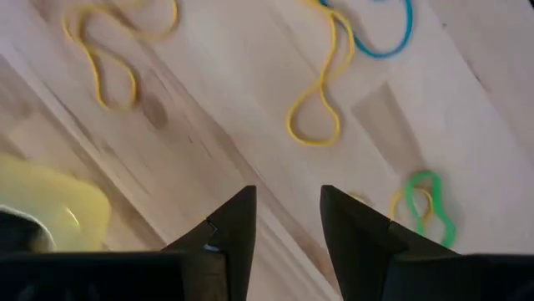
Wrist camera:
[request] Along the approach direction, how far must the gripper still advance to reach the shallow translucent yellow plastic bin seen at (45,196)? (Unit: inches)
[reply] 3.8 inches
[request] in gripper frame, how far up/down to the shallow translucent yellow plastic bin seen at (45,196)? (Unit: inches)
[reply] down: 2.1 inches
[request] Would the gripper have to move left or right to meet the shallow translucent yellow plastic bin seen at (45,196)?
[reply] left
